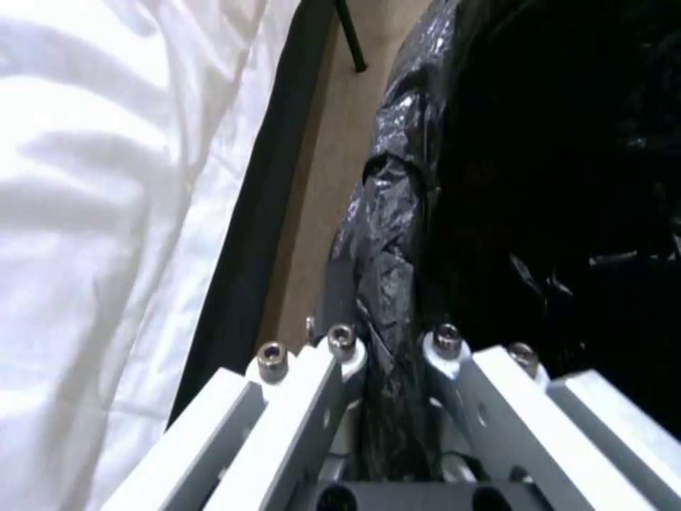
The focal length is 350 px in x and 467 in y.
Query: ok so the spot at (351, 408) and the spot at (68, 437), which one is further away from the camera in this shot
Result: The spot at (68, 437).
Query: How distant is the spot at (68, 437) from the spot at (396, 243) in cm?
Result: 19 cm.
Query: How far is the spot at (264, 272) beyond the spot at (396, 243) as seen from the camera in cm?
Result: 28 cm.
